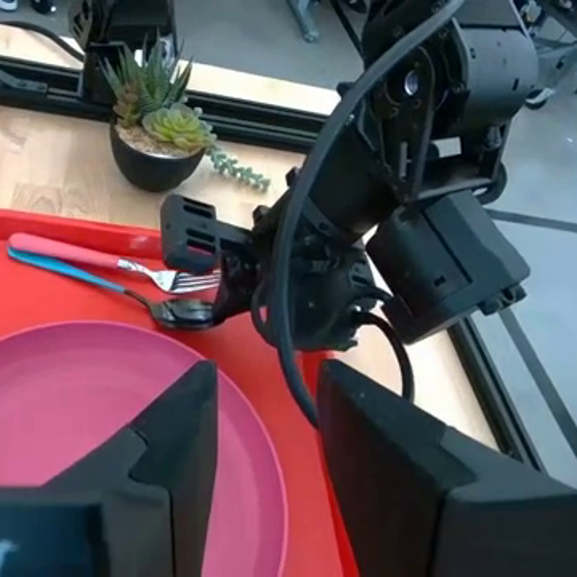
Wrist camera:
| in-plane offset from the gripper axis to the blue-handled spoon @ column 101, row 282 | Left 10.9 cm, down 9.4 cm |
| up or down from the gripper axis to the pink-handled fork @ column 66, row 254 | Down |
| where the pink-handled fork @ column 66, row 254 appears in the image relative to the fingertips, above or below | Above |
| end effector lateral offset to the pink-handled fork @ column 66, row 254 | Left 14.2 cm |
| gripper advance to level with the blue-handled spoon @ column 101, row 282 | 32.5 cm |
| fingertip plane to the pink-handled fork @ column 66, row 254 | 34.1 cm |
